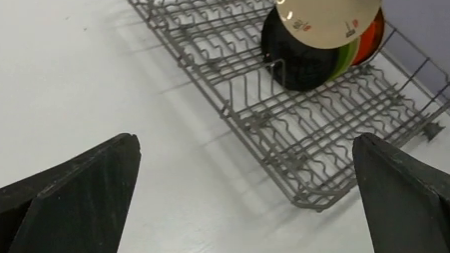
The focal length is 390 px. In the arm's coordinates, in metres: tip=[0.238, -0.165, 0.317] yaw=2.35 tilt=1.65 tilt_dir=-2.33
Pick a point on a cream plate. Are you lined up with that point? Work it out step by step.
Cream plate: at (325, 9)
Where the gripper would land, going straight down: below the image
Offset right in the image ≈ 0.139 m
Offset up in the image ≈ 0.332 m
Image right, in the arm's axes = (cos(yaw), sin(yaw)) = (cos(2.35), sin(2.35)) = (-0.703, 0.711)
Image up, in the arm's axes = (-sin(yaw), cos(yaw)) = (-0.711, -0.703)
Move = offset right * image right + offset up * image up = 0.139 * (-0.703, 0.711) + 0.332 * (-0.711, -0.703) = (-0.334, -0.135) m
Goal = tip + move = (0.238, -0.165) + (-0.334, -0.135) = (-0.096, -0.300) m
Length of the move = sqrt((-0.334)^2 + (-0.135)^2) = 0.360 m
Lined up (within 0.02 m)? 0.360 >= 0.02, so no
